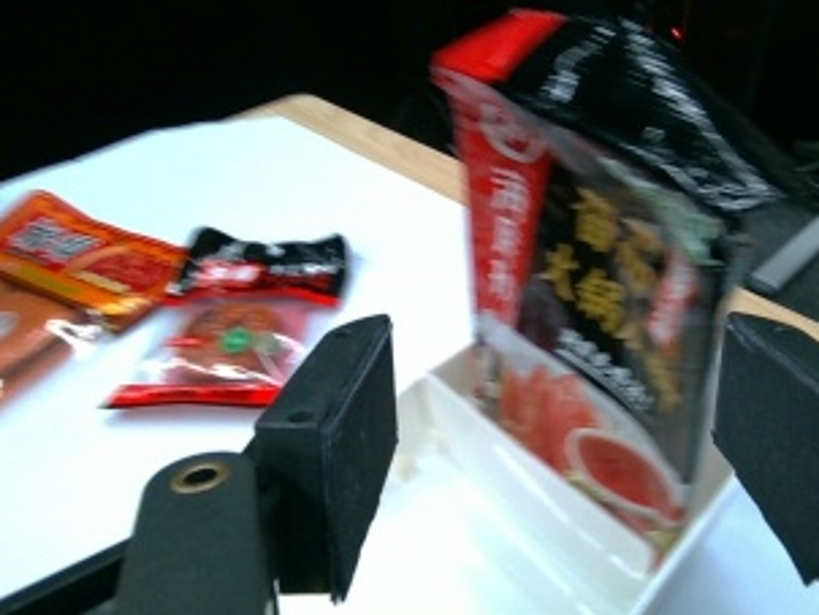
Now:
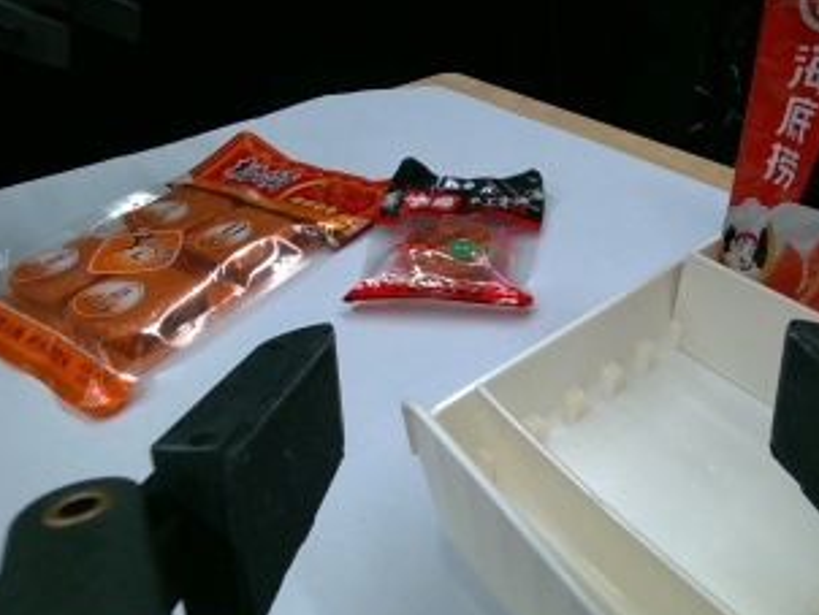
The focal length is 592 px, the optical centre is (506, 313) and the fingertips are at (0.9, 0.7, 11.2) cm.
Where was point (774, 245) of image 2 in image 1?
[503, 364]
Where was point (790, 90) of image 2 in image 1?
[493, 210]
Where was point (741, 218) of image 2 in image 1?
[481, 327]
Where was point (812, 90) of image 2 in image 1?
[511, 213]
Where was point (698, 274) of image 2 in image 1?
[437, 394]
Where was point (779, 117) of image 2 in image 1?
[491, 234]
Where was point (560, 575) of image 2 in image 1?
out of view
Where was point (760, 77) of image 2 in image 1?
[471, 189]
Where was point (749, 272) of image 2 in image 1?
[487, 389]
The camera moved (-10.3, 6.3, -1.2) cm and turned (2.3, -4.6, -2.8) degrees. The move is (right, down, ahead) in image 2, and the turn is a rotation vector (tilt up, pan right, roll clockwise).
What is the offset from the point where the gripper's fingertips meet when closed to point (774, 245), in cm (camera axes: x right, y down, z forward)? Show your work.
Same point in image 1: (503, 364)
Lens distortion: small
With the camera's turn undone = (503, 364) rotated by (-2.3, 4.6, 2.8) degrees = (548, 389)
Disparity in x = 548 - 774 = -226 px
Pixels from centre = 548 - 506 = 42 px
Depth = (focal length · move right - pixels from centre · move ahead) / disparity = (592 · (-10.3) - 42 · (-1.2)) / (-226) = (-6097.6 - (-50.4)) / (-226) = -6047.2 / (-226) = 26.8 cm
Right of the camera = (x - centre x) · depth / focal length = (774 - 506) · 26.8 / 592 = 12.1 cm
Down from the camera = (y - centre y) · depth / focal length = (245 - 313) · 26.8 / 592 = -3.1 cm
From the fingertips = (right, down, depth) - fingertips = (12.1, -3.1, 26.8) - (0.9, 0.7, 11.2) = (11.2, -3.8, 15.6) cm
If I closed now, would that point be between the fingertips? no
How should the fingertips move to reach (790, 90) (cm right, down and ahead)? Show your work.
Same point in image 1: (493, 210)
Lens distortion: small
With the camera's turn undone = (493, 210) rotated by (-2.3, 4.6, 2.8) degrees = (545, 235)
Disparity in x = 545 - 790 = -245 px
Pixels from centre = 545 - 506 = 39 px
Depth = (focal length · move right - pixels from centre · move ahead) / disparity = (592 · (-10.3) - 39 · (-1.2)) / (-245) = (-6097.6 - (-46.8)) / (-245) = -6050.8 / (-245) = 24.7 cm
Right of the camera ≈ 12.0 cm
Down from the camera ≈ -9.4 cm
From the fingertips = (right, down, depth) - fingertips = (12.0, -9.4, 24.7) - (0.9, 0.7, 11.2) = (11.1, -10.1, 13.5) cm
If I closed now, would that point be between the fingertips? no
